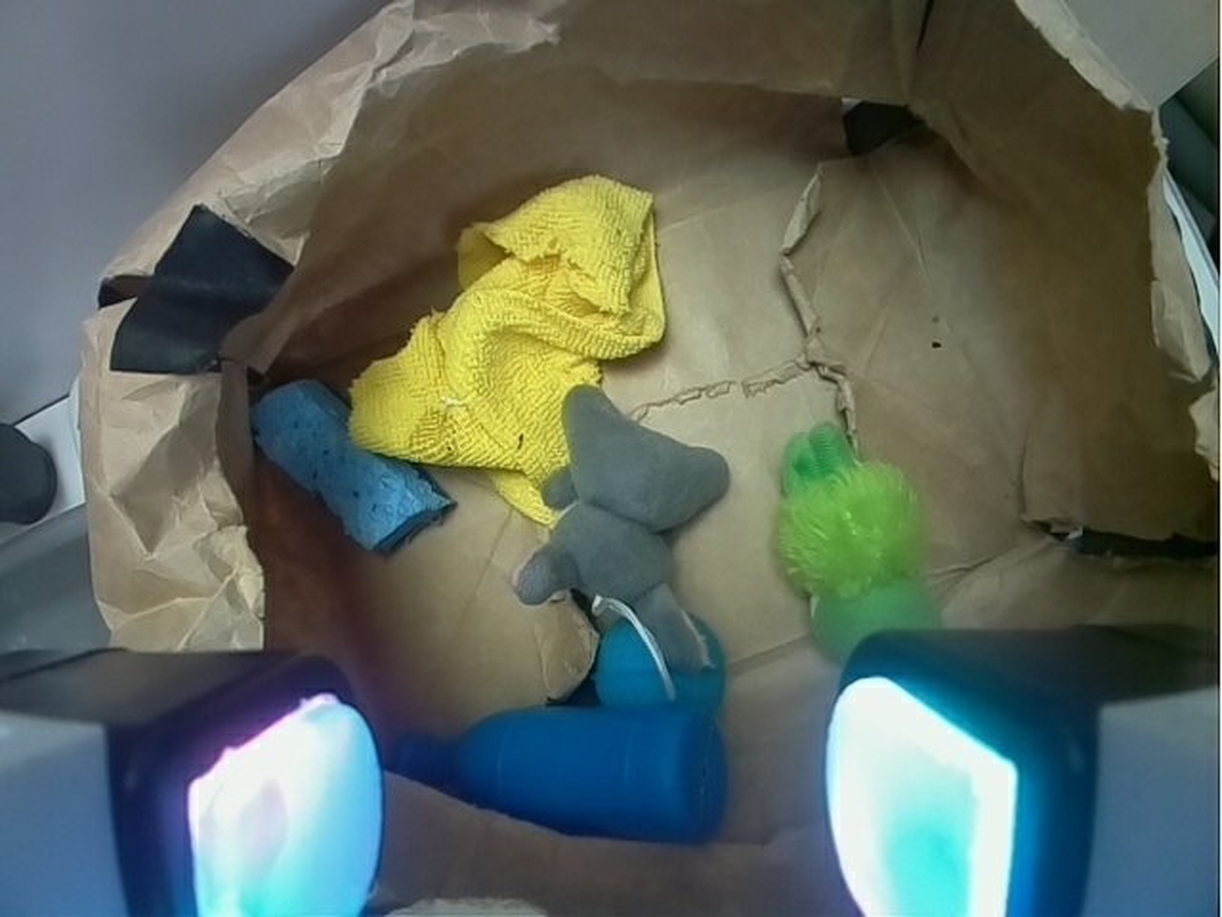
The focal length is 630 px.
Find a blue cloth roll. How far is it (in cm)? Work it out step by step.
Location: (352, 470)
Opposite edges: (268, 392), (417, 531)
Size in pixels = √((417 - 268)² + (531 - 392)²) = 204 px
True size ≈ 6.8 cm
Distance = focal length × true size / size in pixels = 630 × 6.8 / 204 = 21.0 cm
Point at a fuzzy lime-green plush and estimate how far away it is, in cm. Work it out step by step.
Location: (848, 535)
Opposite edges: (777, 562), (920, 510)
Size in pixels = √((920 - 777)² + (562 - 510)²) = 152 px
True size ≈ 4.4 cm
Distance = focal length × true size / size in pixels = 630 × 4.4 / 152 = 18.2 cm
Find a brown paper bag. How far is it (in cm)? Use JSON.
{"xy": [955, 308], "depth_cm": 21.2}
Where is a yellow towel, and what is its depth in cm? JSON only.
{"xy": [527, 337], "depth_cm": 20.5}
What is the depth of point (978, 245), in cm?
20.5
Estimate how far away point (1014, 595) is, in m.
0.19
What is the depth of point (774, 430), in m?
0.21
